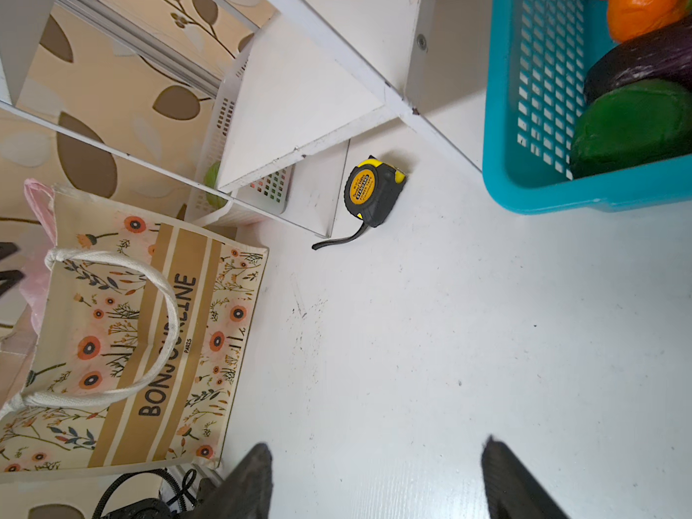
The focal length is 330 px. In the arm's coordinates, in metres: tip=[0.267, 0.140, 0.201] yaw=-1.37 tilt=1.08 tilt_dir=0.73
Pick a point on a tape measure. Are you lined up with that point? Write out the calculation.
Tape measure: pixel (374, 183)
Going straight down, the gripper lands at: (569, 437)
Error right in the picture ~ -0.145 m
Error up in the picture ~ 0.249 m
Picture right, in the arm's axes = (cos(yaw), sin(yaw)) = (cos(-1.37), sin(-1.37)) = (0.199, -0.980)
Picture up, in the arm's axes = (-sin(yaw), cos(yaw)) = (0.980, 0.199)
Move = error right * picture right + error up * picture up = -0.145 * (0.199, -0.980) + 0.249 * (0.980, 0.199) = (0.215, 0.192) m
Goal = tip + move = (0.267, 0.140) + (0.215, 0.192) = (0.482, 0.332) m
Length of the move = sqrt(0.215**2 + 0.192**2) = 0.288 m
Lined up (within 0.02 m)? 0.288 >= 0.02, so no
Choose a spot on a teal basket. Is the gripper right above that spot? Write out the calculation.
Teal basket: pixel (549, 22)
Going straight down, the gripper lands at: (569, 437)
Error right in the picture ~ 0.059 m (measured parallel to the ground, though from here the point appears left of the landing spot)
Error up in the picture ~ 0.259 m
Picture right, in the arm's axes = (cos(yaw), sin(yaw)) = (cos(-1.37), sin(-1.37)) = (0.199, -0.980)
Picture up, in the arm's axes = (-sin(yaw), cos(yaw)) = (0.980, 0.199)
Move = error right * picture right + error up * picture up = 0.059 * (0.199, -0.980) + 0.259 * (0.980, 0.199) = (0.266, -0.006) m
Goal = tip + move = (0.267, 0.140) + (0.266, -0.006) = (0.533, 0.134) m
Length of the move = sqrt(0.266**2 + (-0.006)**2) = 0.266 m
Lined up (within 0.02 m)? 0.266 >= 0.02, so no
